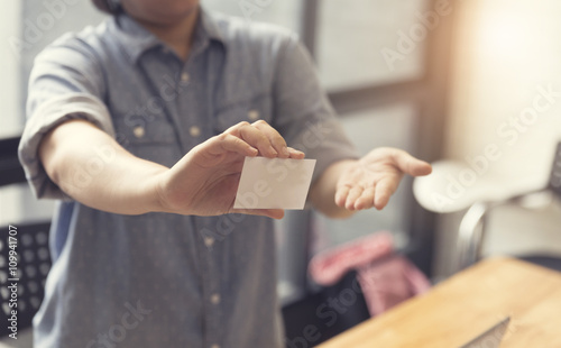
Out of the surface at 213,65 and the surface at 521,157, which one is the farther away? the surface at 521,157
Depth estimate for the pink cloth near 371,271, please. approx. 2.39 m
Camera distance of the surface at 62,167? approx. 1.08 m
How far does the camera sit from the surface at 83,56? approx. 1.20 m
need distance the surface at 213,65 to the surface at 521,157 approx. 1.52 m
